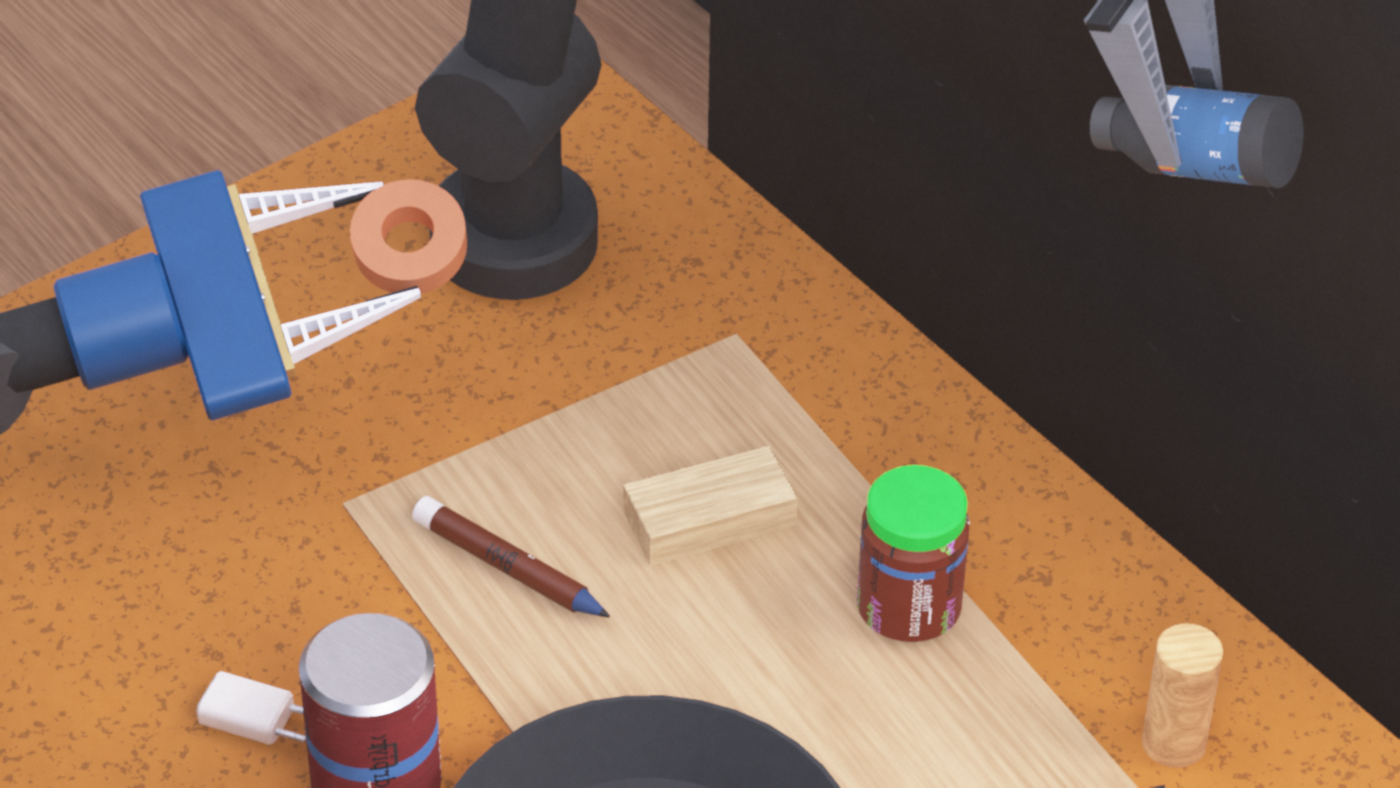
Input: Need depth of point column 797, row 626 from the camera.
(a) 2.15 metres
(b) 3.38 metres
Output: (a) 2.15 metres
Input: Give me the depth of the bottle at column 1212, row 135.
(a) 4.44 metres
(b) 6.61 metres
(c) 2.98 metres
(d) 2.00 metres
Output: (d) 2.00 metres
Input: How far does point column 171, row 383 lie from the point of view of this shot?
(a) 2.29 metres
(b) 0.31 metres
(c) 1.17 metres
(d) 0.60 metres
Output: (a) 2.29 metres
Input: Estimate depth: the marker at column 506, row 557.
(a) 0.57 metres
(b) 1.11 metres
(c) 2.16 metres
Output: (c) 2.16 metres
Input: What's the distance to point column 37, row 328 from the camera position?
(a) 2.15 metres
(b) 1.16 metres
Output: (a) 2.15 metres
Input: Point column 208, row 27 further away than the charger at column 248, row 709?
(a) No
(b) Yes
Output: (b) Yes
